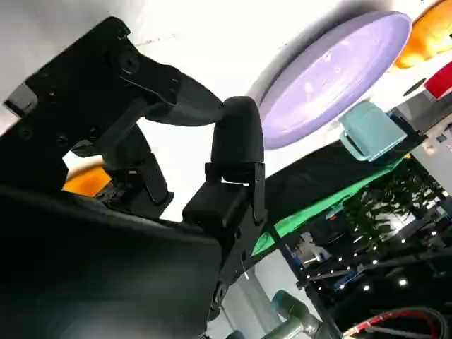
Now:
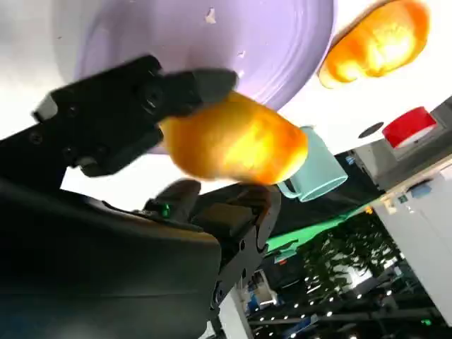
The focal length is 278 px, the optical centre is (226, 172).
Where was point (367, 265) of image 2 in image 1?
[409, 209]
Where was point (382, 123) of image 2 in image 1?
[424, 79]
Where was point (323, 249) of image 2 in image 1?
[362, 201]
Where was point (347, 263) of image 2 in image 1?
[388, 210]
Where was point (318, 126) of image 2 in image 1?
[374, 96]
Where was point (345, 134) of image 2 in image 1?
[392, 96]
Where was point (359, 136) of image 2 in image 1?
[405, 94]
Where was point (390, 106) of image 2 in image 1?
[433, 65]
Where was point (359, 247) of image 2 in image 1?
[399, 193]
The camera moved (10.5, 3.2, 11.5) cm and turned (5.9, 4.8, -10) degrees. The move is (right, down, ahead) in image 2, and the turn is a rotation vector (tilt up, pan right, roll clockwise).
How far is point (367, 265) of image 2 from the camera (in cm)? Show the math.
In image 1: (409, 209)
Lens distortion: small
With the camera's turn undone = (409, 209) rotated by (-5.9, -4.8, 10) degrees = (370, 265)
Disparity in x = 370 − 367 = 3 px, too small to triangulate
Estimated depth ≈ 371.8 cm
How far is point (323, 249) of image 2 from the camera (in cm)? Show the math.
In image 1: (362, 201)
Lens distortion: small
With the camera's turn undone = (362, 201) rotated by (-5.9, -4.8, 10) degrees = (327, 250)
Disparity in x = 327 − 323 = 4 px, too small to triangulate
Estimated depth ≈ 392.8 cm
